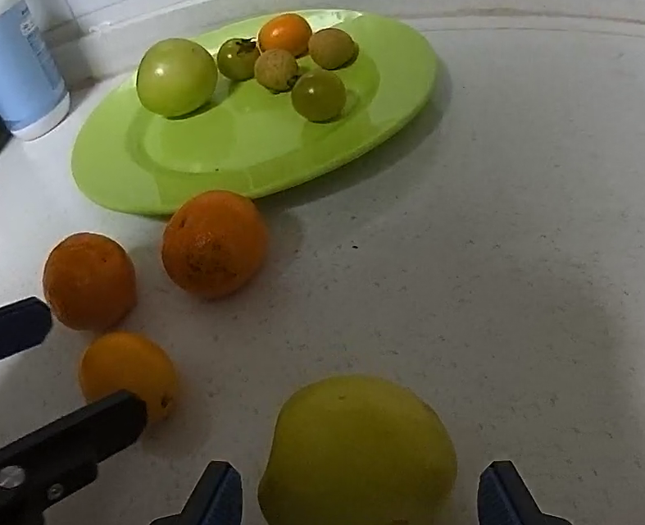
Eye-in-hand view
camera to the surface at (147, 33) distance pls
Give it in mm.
Approximately 378 mm.
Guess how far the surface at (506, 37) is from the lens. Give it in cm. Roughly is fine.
Approximately 32 cm.
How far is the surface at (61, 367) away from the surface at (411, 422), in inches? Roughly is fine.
It's about 6 in.
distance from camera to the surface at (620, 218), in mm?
Somewhere near 195 mm.
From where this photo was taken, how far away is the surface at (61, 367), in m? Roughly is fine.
0.20 m or so.
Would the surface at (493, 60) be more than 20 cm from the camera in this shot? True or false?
True
